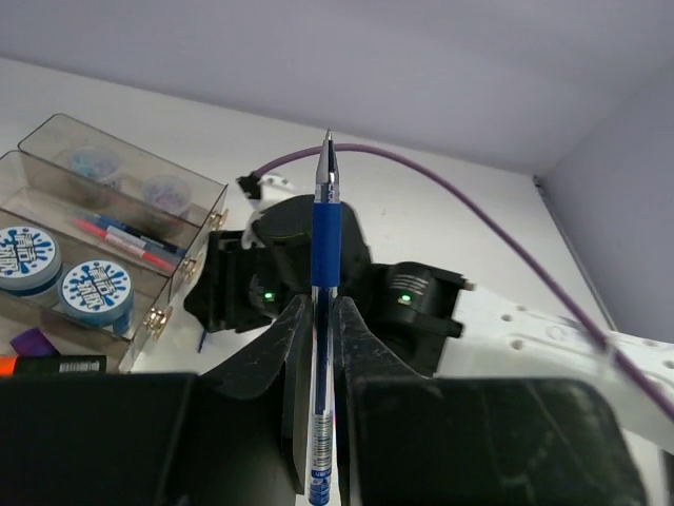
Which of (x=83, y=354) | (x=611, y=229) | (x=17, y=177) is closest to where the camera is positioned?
(x=83, y=354)

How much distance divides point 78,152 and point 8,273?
192 mm

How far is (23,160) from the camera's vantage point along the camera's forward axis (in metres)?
0.47

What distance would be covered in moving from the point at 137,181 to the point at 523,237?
0.72m

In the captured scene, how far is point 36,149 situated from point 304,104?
44.2 cm

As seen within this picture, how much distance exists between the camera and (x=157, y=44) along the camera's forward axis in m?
0.63

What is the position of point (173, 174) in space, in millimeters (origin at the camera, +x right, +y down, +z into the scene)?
(-215, -109, 528)

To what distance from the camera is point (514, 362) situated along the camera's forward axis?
0.950 feet

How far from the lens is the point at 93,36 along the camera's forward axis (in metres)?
0.61

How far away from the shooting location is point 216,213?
21.34 inches

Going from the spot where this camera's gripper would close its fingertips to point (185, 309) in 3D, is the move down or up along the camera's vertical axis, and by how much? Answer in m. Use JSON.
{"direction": "down", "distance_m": 0.039}

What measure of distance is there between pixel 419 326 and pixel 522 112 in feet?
2.46

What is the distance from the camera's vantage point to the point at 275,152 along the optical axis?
705 mm

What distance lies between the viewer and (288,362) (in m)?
0.09

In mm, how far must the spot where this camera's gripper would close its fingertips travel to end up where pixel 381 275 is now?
193

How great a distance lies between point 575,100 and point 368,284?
78.3 cm

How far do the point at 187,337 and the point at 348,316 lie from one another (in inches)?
15.99

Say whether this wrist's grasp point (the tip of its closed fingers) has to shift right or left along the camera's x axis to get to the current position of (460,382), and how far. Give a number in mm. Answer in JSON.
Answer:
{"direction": "right", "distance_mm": 16}

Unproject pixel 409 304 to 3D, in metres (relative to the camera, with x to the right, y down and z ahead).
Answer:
(0.051, 0.033, 0.305)

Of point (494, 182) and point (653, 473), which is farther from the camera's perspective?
point (494, 182)

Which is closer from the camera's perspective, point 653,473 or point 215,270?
point 215,270

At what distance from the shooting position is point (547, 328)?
0.963ft

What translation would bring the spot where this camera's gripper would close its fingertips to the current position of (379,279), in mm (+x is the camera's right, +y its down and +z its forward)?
(38, 1, 187)

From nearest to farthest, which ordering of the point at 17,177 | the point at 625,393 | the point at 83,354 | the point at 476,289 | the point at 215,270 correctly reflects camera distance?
the point at 625,393, the point at 476,289, the point at 215,270, the point at 83,354, the point at 17,177

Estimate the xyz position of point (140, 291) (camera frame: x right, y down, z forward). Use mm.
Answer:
(-222, 36, 457)

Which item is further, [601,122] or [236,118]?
[601,122]

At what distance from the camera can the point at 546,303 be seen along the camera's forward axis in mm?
754
